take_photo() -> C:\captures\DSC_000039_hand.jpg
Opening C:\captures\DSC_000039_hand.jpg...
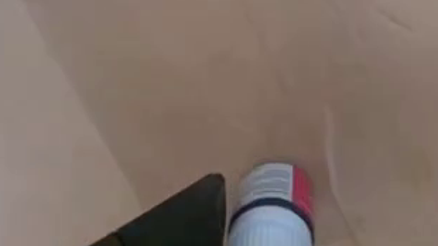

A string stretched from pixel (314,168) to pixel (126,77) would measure 5.1 cm.
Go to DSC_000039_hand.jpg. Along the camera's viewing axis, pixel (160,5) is 11.0 cm out.
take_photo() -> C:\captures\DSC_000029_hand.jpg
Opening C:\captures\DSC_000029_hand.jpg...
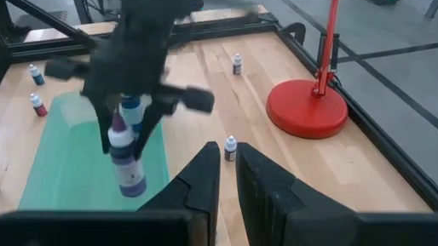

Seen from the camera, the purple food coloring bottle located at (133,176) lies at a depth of 33.4 cm.
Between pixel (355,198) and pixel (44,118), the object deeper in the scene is pixel (44,118).
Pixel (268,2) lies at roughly 333.5 cm from the camera.
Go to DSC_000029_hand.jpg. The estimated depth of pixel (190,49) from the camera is 72.7 cm.
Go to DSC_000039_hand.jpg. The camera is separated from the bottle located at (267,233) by 8.4 cm.
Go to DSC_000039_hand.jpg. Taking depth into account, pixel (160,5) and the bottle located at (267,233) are 5.8 cm apart.
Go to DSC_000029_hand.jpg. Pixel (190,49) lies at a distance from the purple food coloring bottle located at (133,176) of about 47.2 cm.
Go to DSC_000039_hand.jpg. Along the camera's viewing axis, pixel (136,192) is 12.3 cm out.
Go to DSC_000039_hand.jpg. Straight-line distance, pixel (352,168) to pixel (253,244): 4.2 cm.
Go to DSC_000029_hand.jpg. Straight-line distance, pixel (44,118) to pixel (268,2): 329.7 cm.
